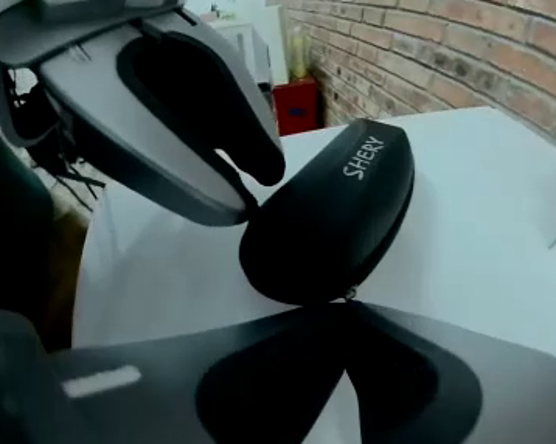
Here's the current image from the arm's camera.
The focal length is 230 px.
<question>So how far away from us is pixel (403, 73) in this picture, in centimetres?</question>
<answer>Somewhere near 48.5 centimetres.</answer>
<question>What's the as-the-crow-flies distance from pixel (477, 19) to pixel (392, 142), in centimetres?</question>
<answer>Roughly 43.6 centimetres.</answer>
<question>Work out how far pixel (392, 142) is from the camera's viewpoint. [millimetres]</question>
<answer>Pixel (392, 142) sits about 133 millimetres away.</answer>
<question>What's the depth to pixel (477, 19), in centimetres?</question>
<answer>Estimated at 23.0 centimetres.</answer>
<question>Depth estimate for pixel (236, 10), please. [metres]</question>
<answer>About 1.618 metres.</answer>
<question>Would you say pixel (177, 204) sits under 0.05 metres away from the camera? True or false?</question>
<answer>False.</answer>
